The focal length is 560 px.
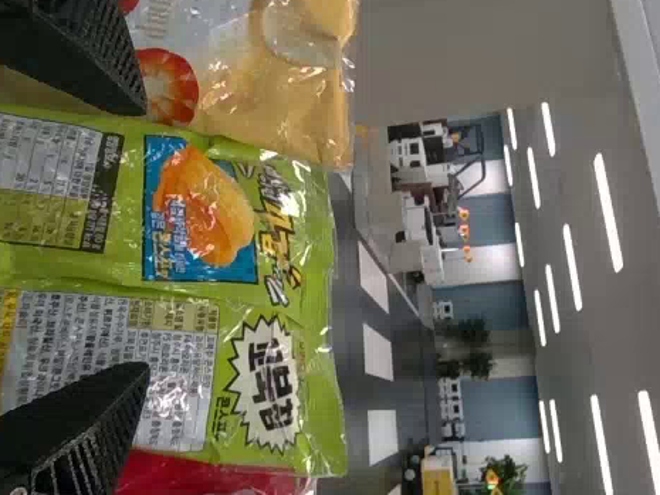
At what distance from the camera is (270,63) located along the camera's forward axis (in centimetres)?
27.3

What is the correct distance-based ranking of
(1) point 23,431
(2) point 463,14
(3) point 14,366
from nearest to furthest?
(1) point 23,431
(3) point 14,366
(2) point 463,14

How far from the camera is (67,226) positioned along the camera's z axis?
224 mm

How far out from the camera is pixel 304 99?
0.277 m

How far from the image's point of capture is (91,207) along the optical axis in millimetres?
229

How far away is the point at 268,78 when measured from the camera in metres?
0.273

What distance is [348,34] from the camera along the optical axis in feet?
0.961

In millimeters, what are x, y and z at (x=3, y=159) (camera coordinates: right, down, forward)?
(-127, -35, 224)

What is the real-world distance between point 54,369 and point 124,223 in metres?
0.061

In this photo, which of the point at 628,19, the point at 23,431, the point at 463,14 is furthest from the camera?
the point at 463,14

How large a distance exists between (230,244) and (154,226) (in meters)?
0.032

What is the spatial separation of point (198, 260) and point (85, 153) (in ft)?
0.210

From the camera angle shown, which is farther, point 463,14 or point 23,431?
point 463,14

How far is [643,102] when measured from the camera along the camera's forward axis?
0.248 metres

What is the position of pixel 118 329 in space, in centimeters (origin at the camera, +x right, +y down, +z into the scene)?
(-8.0, 3.1, 21.8)

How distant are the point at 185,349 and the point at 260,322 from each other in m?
0.033

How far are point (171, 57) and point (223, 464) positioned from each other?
0.592 ft

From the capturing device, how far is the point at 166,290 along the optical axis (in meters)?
0.228

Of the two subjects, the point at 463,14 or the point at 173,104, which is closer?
the point at 173,104

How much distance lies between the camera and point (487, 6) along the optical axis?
1715 millimetres

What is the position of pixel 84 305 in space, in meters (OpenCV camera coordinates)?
(-0.092, 0.022, 0.216)

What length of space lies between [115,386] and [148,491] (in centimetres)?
8.1

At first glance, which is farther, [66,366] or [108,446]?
[66,366]
